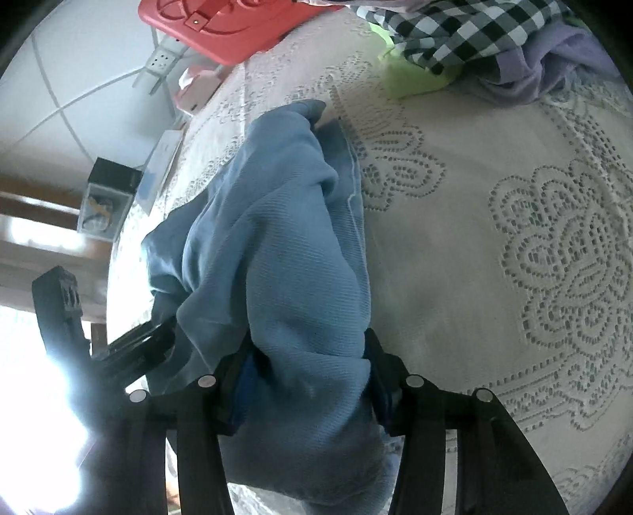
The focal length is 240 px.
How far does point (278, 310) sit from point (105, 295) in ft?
5.957

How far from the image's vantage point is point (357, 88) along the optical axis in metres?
0.143

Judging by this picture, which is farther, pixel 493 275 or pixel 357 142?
pixel 357 142

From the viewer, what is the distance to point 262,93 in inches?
8.67

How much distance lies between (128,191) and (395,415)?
0.779 meters

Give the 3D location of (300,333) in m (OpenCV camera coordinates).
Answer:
(-0.005, 0.024, 0.092)

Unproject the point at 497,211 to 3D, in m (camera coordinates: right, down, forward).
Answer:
(0.085, -0.027, 0.087)

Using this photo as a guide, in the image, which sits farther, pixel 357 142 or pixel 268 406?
pixel 357 142

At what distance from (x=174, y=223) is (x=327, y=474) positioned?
0.696ft

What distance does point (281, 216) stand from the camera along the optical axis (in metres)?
0.097

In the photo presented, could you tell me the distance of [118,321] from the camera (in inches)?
20.15

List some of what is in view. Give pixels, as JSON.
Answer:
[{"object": "pale lace cloth", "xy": [554, 258]}]

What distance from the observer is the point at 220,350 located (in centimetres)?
11.6

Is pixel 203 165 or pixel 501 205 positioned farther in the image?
pixel 203 165

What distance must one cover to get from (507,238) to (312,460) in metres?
0.132

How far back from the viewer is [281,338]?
92 millimetres

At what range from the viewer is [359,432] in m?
0.087

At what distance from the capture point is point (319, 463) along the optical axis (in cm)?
8.4
